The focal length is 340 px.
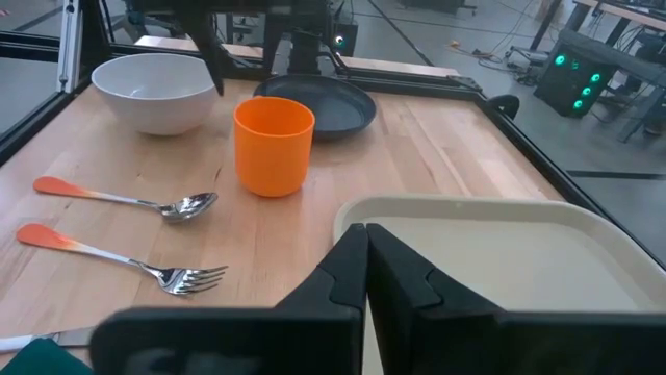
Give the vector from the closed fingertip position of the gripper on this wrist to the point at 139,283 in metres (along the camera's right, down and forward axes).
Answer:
(-0.175, 0.064, 0.178)

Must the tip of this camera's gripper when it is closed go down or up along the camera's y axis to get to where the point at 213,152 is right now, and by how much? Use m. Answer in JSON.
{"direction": "up", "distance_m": 0.064}

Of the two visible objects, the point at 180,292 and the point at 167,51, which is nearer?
the point at 180,292

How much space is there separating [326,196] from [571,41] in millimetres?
3613

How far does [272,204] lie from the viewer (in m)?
0.386

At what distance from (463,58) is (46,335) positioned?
4.010 meters

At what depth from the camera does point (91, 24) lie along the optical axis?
21.90 inches

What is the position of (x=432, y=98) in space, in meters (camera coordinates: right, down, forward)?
(0.209, -0.184, 0.697)

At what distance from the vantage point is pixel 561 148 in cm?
247.3

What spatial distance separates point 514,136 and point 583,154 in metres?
2.406

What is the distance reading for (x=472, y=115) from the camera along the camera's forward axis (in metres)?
0.661

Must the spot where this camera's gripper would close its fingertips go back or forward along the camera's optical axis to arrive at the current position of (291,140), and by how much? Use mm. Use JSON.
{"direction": "forward", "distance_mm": 234}

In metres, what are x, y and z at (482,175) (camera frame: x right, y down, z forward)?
(0.222, -0.017, 0.494)

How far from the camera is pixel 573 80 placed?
2905 mm

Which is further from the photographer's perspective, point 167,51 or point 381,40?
point 381,40

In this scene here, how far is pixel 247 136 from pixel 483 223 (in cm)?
29.5

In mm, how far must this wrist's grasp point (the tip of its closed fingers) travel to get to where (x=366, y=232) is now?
13

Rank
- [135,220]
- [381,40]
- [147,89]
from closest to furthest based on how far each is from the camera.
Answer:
[135,220]
[147,89]
[381,40]

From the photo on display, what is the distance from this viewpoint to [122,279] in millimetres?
288

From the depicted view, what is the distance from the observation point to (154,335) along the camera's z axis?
0.111 feet

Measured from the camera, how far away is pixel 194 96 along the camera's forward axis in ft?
1.336

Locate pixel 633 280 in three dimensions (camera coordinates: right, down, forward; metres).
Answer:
(0.332, 0.103, 0.368)

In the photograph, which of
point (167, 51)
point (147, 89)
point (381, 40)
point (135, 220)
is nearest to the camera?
point (135, 220)

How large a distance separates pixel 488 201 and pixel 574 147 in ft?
8.823

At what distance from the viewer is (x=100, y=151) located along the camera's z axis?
0.417m

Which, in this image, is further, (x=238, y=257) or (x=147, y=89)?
(x=147, y=89)

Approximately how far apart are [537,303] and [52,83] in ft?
2.373
